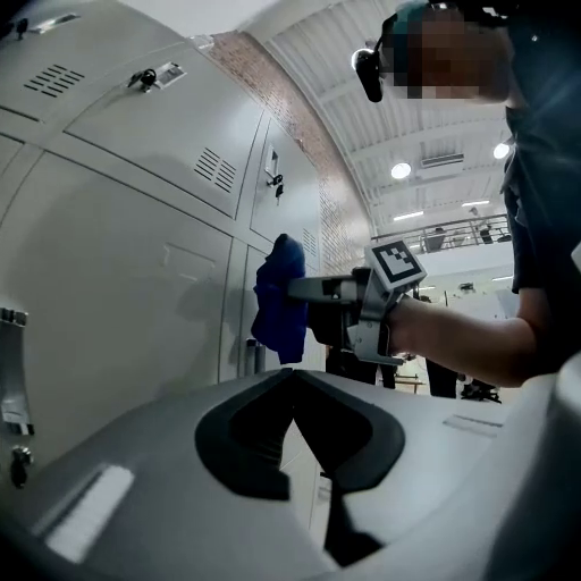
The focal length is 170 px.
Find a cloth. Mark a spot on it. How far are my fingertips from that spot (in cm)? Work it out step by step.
Where the fingertips would meet: pixel (304, 366), depth ≈ 11.0 cm
Cloth: pixel (278, 327), depth ≈ 22.0 cm
Ahead = object depth - fingertip depth = 22.0 - 11.0 = 11.0 cm
Right of the fingertips ≈ -2.6 cm
Down from the fingertips ≈ -0.2 cm
Straight-line distance = √(ahead² + right² + down²) = √(11.0² + (-2.6)² + (-0.2)²) = 11.3 cm
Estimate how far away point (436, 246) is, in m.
3.877
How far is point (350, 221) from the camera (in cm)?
283.5
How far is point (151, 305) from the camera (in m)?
0.144
